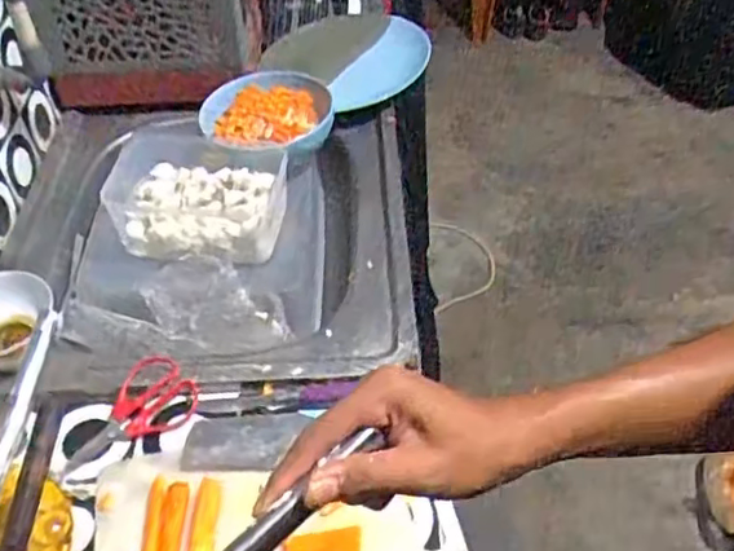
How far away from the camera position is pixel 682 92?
2669 millimetres

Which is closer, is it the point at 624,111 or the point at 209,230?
the point at 209,230

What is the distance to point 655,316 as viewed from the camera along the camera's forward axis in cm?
205.8

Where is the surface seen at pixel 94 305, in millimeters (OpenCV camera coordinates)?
(-301, 34, 845)

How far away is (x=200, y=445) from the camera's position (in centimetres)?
76.2

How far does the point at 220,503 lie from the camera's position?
2.383ft

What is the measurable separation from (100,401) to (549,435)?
56.2 centimetres

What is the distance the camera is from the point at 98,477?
0.751 m

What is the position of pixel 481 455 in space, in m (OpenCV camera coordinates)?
(0.059, 0.093, 0.392)

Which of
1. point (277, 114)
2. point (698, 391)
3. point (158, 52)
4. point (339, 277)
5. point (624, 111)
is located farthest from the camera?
point (624, 111)

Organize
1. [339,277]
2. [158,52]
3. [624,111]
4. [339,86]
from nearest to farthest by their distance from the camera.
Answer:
[339,277] → [158,52] → [339,86] → [624,111]

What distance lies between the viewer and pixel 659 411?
1.401ft

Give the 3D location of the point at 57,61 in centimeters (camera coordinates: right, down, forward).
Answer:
(-44.5, -30.8, 109.7)

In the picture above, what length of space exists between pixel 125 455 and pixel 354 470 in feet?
1.553

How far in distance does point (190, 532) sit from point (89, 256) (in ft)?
1.138

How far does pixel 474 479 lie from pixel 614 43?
2.611 meters

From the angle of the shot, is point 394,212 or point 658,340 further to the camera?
point 658,340

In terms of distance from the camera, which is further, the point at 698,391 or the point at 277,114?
the point at 277,114

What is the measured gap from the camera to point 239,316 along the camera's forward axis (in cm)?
85.2

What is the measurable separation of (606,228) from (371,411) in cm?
214.9

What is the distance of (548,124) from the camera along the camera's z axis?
251.3cm

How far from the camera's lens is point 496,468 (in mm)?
392

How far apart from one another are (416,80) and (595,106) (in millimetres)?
1434
